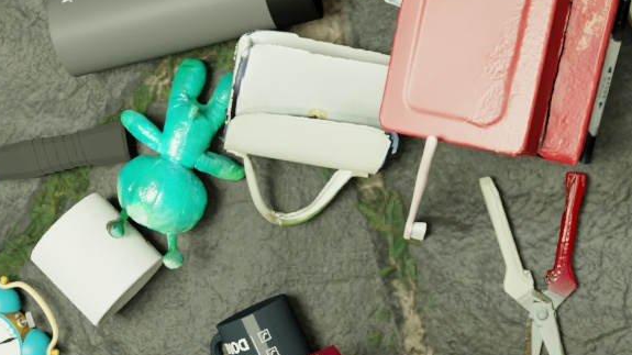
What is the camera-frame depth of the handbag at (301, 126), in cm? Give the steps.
Opposite edges: (285, 31), (285, 226)
True size across the line of sight ≈ 17.3 cm
Size in the image = 226 - 31 = 195 px
Focal length ≈ 1010 px
Distance = focal length * true size / size in the image = 1010 * 17.3 / 195 = 89.6 cm
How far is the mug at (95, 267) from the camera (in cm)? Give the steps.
Opposite edges: (59, 218), (134, 295)
True size across the line of sight ≈ 10.4 cm
Size in the image = sqrt((134 - 59)^2 + (295 - 218)^2) = 107 px
Distance = focal length * true size / size in the image = 1010 * 10.4 / 107 = 98.2 cm
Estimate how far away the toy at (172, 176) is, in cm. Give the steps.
Opposite edges: (195, 59), (167, 267)
True size across the line of sight ≈ 19.6 cm
Size in the image = sqrt((195 - 167)^2 + (267 - 59)^2) = 210 px
Distance = focal length * true size / size in the image = 1010 * 19.6 / 210 = 94.3 cm
